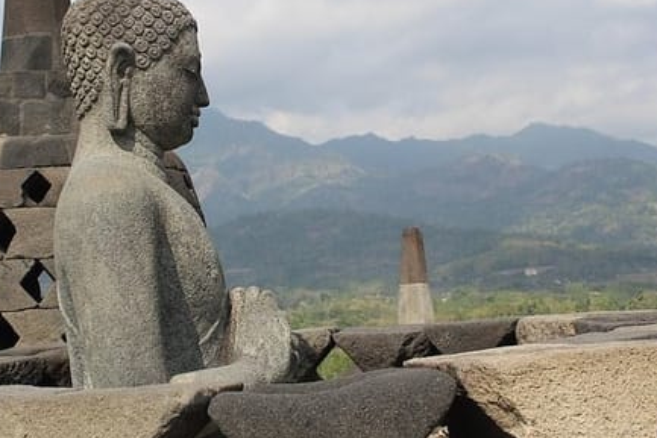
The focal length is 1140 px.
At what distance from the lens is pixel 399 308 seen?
44.7ft

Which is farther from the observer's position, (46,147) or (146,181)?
(46,147)

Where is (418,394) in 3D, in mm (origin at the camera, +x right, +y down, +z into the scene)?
(218, 429, 2804)

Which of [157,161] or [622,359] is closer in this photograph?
[622,359]

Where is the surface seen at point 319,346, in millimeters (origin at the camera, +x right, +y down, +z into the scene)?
(-43, 587, 5267)

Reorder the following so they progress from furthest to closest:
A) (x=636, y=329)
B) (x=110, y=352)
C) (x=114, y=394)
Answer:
1. (x=636, y=329)
2. (x=110, y=352)
3. (x=114, y=394)

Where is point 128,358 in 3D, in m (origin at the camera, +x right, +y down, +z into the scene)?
(-0.57, 0.40, 3.22)

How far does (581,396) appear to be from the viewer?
2977 millimetres

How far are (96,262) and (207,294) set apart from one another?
0.43 metres

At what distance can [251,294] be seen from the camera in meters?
3.66

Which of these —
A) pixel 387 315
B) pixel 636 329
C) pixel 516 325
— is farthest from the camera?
pixel 387 315

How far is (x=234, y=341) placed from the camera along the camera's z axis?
3566 millimetres

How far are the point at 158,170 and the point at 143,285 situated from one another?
0.56m

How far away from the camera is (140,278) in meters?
3.25

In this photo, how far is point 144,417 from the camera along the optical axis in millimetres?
2686

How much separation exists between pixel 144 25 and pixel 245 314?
0.98 m

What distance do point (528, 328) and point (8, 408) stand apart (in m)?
2.97

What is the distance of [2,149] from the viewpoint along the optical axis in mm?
6786

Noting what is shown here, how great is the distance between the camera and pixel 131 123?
12.0ft

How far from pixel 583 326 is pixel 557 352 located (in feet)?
6.46

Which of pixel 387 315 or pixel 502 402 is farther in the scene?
pixel 387 315

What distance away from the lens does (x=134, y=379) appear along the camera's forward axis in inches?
127

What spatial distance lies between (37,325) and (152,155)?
3182 mm
